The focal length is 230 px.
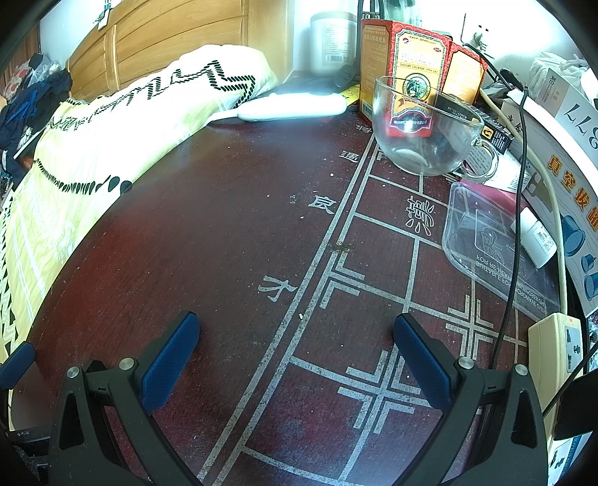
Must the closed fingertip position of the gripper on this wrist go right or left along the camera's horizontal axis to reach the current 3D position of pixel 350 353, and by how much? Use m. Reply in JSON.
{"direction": "right", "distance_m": 0.026}

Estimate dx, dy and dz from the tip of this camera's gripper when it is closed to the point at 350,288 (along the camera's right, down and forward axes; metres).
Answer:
(0.030, -0.015, 0.008)

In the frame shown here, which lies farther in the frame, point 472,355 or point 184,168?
point 184,168

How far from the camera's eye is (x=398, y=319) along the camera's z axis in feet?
0.366

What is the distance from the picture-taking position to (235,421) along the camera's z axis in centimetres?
9.1

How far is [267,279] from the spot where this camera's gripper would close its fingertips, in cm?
3.0

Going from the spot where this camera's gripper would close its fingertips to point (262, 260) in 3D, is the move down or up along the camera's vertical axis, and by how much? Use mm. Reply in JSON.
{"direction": "up", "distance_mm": 31}

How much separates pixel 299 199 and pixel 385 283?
92 mm

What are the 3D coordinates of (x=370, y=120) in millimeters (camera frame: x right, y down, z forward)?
(94, -173, 259)

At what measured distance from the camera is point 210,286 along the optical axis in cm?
13.5

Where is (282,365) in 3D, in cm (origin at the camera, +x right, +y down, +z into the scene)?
(-0.8, 5.9, 11.0)

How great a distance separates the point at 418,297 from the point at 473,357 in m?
0.059

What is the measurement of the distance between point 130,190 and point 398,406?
0.948 feet

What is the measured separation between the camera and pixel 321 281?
0.140 m

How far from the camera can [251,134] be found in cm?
24.4

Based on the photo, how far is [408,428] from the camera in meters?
0.086

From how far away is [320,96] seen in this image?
231 mm

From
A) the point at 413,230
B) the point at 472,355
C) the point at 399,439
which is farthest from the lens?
the point at 413,230

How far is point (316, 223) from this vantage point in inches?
6.54

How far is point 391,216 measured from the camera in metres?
0.172

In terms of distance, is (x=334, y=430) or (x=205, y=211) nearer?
(x=334, y=430)

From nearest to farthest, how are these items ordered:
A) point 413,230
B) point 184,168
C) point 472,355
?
point 472,355, point 413,230, point 184,168

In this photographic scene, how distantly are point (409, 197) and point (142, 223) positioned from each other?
0.234 m

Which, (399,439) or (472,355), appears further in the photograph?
(472,355)

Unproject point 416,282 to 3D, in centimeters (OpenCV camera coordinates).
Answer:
(7.8, 2.0, 13.9)

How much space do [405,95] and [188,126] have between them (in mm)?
250

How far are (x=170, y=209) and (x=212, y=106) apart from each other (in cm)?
18.5
